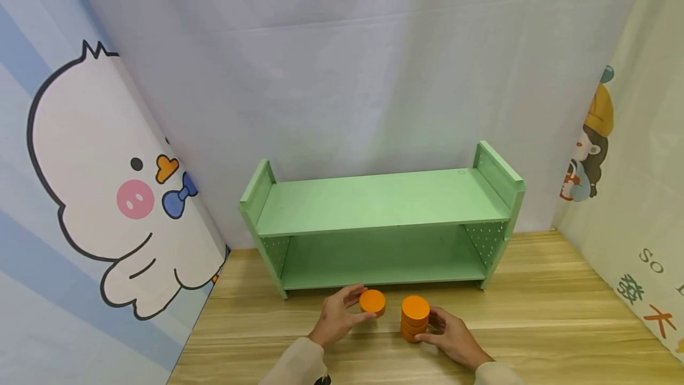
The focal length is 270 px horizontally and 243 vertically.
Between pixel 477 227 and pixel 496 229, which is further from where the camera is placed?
pixel 477 227

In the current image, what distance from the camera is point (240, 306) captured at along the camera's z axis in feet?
2.254

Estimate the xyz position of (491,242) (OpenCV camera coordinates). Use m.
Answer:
(0.330, 0.123, 0.619)

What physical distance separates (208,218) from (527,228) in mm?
936

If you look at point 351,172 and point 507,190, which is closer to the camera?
point 507,190

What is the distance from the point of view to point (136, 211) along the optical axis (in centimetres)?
53.4

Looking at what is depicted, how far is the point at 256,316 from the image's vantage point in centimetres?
66.6

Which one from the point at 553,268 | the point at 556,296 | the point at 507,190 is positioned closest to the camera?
the point at 507,190

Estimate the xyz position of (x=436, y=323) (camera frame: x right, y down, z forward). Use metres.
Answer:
(0.191, 0.308, 0.581)

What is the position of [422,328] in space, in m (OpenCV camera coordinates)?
(0.150, 0.296, 0.540)

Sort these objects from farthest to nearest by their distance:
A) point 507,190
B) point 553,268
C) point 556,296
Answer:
point 553,268, point 556,296, point 507,190

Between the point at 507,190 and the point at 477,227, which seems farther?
the point at 477,227

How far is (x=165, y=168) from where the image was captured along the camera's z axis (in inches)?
24.65

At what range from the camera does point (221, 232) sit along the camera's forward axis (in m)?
0.836

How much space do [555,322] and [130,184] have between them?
928mm

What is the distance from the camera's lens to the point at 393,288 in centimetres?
68.3

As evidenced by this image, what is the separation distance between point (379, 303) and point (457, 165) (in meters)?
0.420

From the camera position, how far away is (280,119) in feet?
2.069

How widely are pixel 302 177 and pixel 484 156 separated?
43.7cm

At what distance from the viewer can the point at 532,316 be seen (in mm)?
600

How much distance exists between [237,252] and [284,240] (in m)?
0.225

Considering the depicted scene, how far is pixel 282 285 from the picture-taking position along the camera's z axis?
0.655m

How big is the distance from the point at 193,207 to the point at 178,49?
408 millimetres
